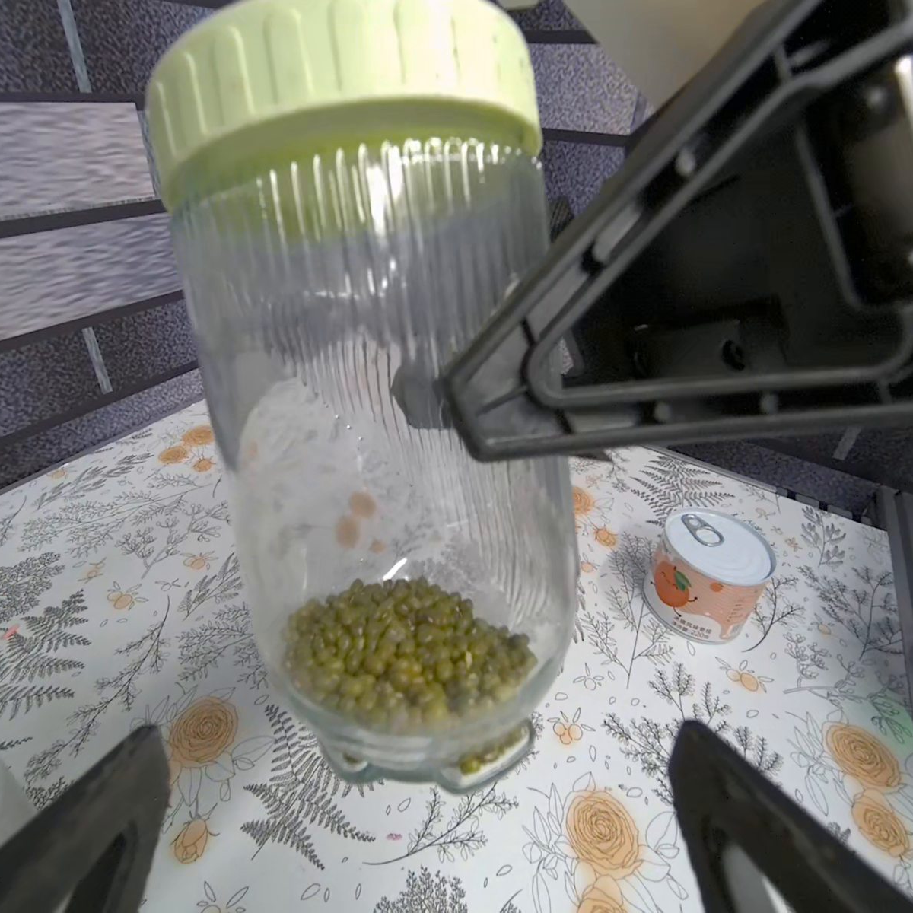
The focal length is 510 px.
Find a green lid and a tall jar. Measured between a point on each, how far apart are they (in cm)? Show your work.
Green lid: pixel (291, 77), depth ≈ 7.6 cm
Tall jar: pixel (346, 135), depth ≈ 7.9 cm
Gap in the image plane ≈ 1.0 cm
Depth gap = 7.9 − 7.6 = 0.3 cm
Straight-line distance = √(gap in the image plane² + depth gap²) = √(1.0² + 0.3²) = 1.0 cm
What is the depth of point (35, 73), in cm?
44.6
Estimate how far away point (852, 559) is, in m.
0.46
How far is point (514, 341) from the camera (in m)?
0.08
